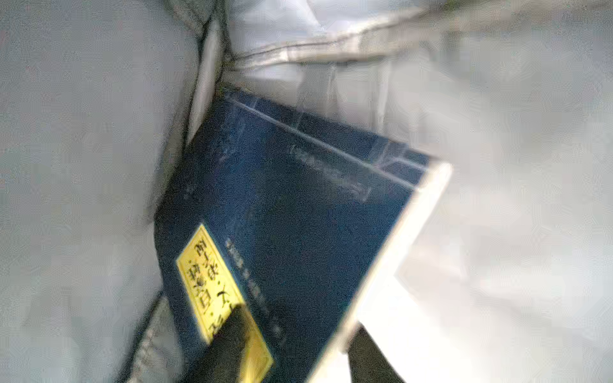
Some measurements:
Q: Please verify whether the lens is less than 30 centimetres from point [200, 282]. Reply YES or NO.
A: YES
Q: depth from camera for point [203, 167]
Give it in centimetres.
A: Relative to the camera, point [203, 167] sits at a depth of 17.2 centimetres.
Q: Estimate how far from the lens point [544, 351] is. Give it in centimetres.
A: Point [544, 351] appears at a camera distance of 10.7 centimetres.
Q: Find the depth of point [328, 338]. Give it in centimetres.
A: Point [328, 338] sits 7.4 centimetres from the camera.
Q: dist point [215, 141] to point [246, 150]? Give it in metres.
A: Between point [215, 141] and point [246, 150], the distance is 0.049 metres.
